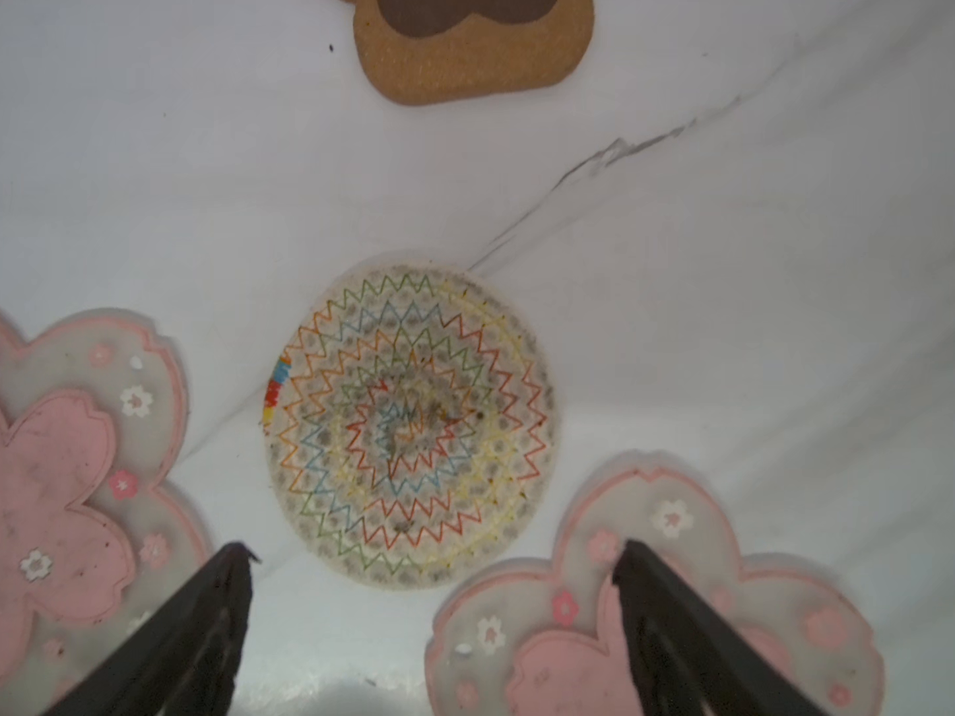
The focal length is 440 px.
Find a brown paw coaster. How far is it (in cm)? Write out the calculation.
Position in the image: (474, 16)
Edge pixels: (354, 23), (592, 23)
Span in pixels = 592 − 354 = 238 px
Actual span ≈ 8.9 cm
Distance from the camera = focal length × actual span ÷ span in pixels = 440 × 8.9 ÷ 238 = 16.5 cm
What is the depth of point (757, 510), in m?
0.160
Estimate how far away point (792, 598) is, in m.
0.158
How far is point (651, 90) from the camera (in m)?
0.170
